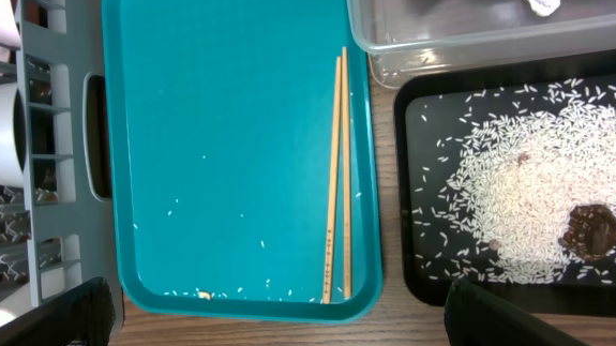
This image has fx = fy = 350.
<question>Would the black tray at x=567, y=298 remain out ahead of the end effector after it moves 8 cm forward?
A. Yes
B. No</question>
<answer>A</answer>
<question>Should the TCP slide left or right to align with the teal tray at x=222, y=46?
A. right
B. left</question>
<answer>B</answer>
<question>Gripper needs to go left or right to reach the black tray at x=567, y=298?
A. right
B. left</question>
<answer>A</answer>
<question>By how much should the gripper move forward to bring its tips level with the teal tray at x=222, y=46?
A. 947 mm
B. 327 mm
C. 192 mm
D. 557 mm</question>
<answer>B</answer>
